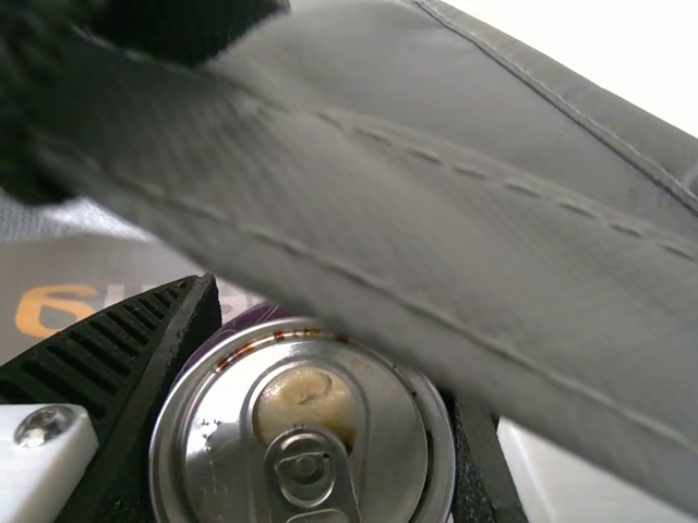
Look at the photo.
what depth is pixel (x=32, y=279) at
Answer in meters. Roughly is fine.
0.26 m.

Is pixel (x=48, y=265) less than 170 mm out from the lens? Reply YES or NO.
NO.

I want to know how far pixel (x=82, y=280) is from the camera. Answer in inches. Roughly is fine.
10 in.

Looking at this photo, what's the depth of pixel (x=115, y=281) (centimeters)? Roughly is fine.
27 cm.

